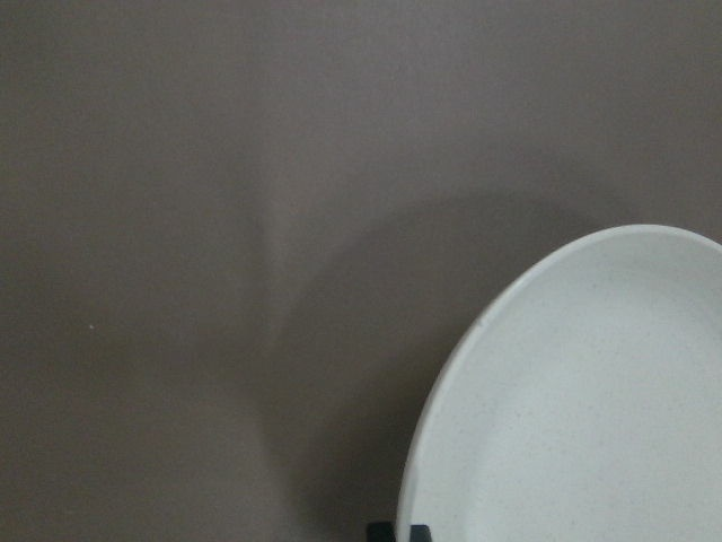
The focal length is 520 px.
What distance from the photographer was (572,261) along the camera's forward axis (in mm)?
182

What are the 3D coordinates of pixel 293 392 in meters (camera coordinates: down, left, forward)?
(0.044, 0.025, 0.194)

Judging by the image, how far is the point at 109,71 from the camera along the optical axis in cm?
18.1

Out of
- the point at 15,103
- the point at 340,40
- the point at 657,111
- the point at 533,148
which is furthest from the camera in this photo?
the point at 657,111

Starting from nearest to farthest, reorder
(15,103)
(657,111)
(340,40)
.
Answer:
(15,103) → (340,40) → (657,111)

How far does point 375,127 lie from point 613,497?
6.63 inches

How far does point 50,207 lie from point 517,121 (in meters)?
0.183

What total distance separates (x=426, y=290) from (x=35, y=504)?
0.155m

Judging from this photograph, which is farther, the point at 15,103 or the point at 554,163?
the point at 554,163

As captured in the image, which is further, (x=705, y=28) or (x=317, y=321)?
(x=705, y=28)

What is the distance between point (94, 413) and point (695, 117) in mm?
291

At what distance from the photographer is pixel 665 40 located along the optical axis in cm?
25.0

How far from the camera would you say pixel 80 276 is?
0.176 m

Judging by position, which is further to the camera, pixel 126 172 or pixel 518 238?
pixel 518 238

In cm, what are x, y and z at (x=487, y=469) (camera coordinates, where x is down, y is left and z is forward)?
(6.7, -4.3, 18.0)

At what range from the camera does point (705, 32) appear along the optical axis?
0.257 meters

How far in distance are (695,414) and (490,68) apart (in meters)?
0.165

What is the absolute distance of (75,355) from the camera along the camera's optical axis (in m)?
0.175

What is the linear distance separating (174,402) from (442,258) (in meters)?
0.115

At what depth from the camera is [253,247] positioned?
0.192m

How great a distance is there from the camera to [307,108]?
7.84 inches

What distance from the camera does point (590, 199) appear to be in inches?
9.22

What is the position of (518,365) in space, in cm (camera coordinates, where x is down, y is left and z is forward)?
(3.2, -5.5, 18.5)
